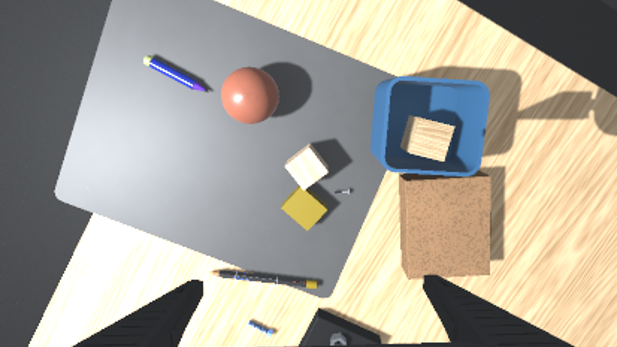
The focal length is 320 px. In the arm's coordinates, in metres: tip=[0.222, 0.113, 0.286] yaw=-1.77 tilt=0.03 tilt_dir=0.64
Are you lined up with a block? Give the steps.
Block: at (304, 207)
Where the gripper would land: (317, 163)
Gap right in the image ≈ -0.019 m
Gap up in the image ≈ -0.060 m
Image right, in the arm's axes = (cos(yaw), sin(yaw)) = (cos(-1.77), sin(-1.77)) = (-0.198, -0.980)
Image up, in the arm's axes = (-sin(yaw), cos(yaw)) = (0.980, -0.198)
Move = gap right * image right + gap up * image up = -0.019 * (-0.198, -0.980) + (-0.060) * (0.980, -0.198) = (-0.055, 0.030) m
Target = tip + move = (0.222, 0.113) + (-0.055, 0.030) = (0.167, 0.143) m
Distance to move = sqrt((-0.055)^2 + 0.030^2) = 0.063 m
Lined up (within 0.02 m)? 0.063 >= 0.02, so no
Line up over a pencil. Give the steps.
Pencil: at (266, 278)
Where the gripper would land: (317, 163)
Gap right in the image ≈ -0.072 m
Gap up in the image ≈ -0.164 m
Image right, in the arm's axes = (cos(yaw), sin(yaw)) = (cos(-1.77), sin(-1.77)) = (-0.198, -0.980)
Image up, in the arm's axes = (-sin(yaw), cos(yaw)) = (0.980, -0.198)
Move = gap right * image right + gap up * image up = -0.072 * (-0.198, -0.980) + (-0.164) * (0.980, -0.198) = (-0.146, 0.103) m
Target = tip + move = (0.222, 0.113) + (-0.146, 0.103) = (0.076, 0.216) m
Distance to move = sqrt((-0.146)^2 + 0.103^2) = 0.179 m
Already lined up (within 0.02 m)? 0.179 >= 0.02, so no
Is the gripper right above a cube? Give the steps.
Cube: at (307, 166)
Where the gripper would land: (317, 163)
Gap right in the image ≈ -0.014 m
Gap up in the image ≈ -0.004 m
Image right, in the arm's axes = (cos(yaw), sin(yaw)) = (cos(-1.77), sin(-1.77)) = (-0.198, -0.980)
Image up, in the arm's axes = (-sin(yaw), cos(yaw)) = (0.980, -0.198)
Move = gap right * image right + gap up * image up = -0.014 * (-0.198, -0.980) + (-0.004) * (0.980, -0.198) = (-0.001, 0.015) m
Target = tip + move = (0.222, 0.113) + (-0.001, 0.015) = (0.221, 0.128) m
Distance to move = sqrt((-0.001)^2 + 0.015^2) = 0.015 m
Lined up (within 0.02 m)? 0.015 < 0.02, so yes
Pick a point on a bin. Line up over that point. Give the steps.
Bin: at (432, 106)
Where the gripper would land: (317, 163)
Gap right in the image ≈ 0.148 m
Gap up in the image ≈ 0.066 m
Image right, in the arm's axes = (cos(yaw), sin(yaw)) = (cos(-1.77), sin(-1.77)) = (-0.198, -0.980)
Image up, in the arm's axes = (-sin(yaw), cos(yaw)) = (0.980, -0.198)
Move = gap right * image right + gap up * image up = 0.148 * (-0.198, -0.980) + 0.066 * (0.980, -0.198) = (0.035, -0.158) m
Target = tip + move = (0.222, 0.113) + (0.035, -0.158) = (0.257, -0.045) m
Distance to move = sqrt(0.035^2 + (-0.158)^2) = 0.162 m
Already lined up (within 0.02 m)? 0.162 >= 0.02, so no
